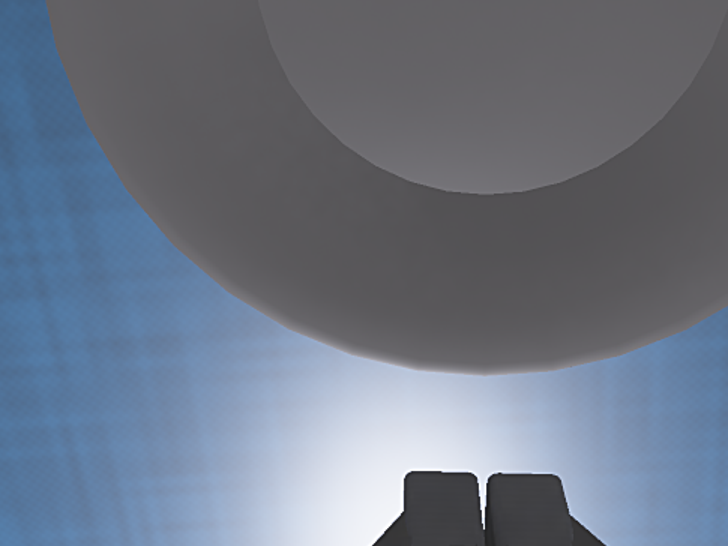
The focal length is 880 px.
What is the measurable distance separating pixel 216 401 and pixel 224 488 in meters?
0.026

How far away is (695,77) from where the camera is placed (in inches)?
7.00

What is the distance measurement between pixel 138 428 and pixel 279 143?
0.085 m

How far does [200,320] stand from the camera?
208mm

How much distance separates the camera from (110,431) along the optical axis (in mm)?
220

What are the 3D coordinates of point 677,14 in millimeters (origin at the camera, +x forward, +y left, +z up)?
(173, -63, 52)

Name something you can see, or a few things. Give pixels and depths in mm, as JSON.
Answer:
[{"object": "plate", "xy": [497, 96], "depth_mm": 181}]

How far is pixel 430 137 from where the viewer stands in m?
0.185

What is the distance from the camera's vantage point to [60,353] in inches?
8.35

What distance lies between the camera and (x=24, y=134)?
0.191 m

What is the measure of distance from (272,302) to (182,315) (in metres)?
0.032

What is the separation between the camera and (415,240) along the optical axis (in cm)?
18.8

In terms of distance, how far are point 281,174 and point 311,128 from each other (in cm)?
1.2

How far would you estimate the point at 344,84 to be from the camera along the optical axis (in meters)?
0.181

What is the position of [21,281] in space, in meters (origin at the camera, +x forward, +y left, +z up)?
(0.205, 0.079, -0.002)
